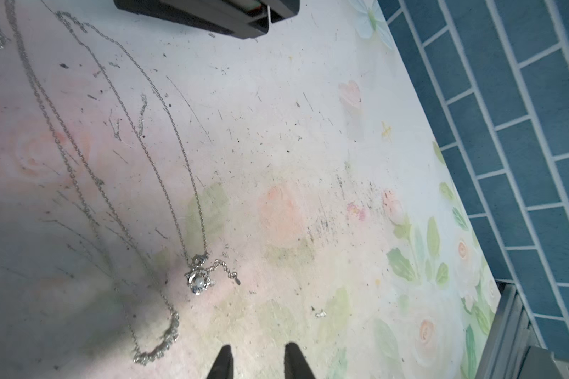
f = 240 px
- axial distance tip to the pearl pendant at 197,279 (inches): 2.2
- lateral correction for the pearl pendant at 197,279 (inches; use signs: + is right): -1.6
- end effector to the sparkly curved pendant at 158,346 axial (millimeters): 28
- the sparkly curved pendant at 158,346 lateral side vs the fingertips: left
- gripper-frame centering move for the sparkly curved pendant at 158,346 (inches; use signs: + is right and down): [-2.3, 1.5]
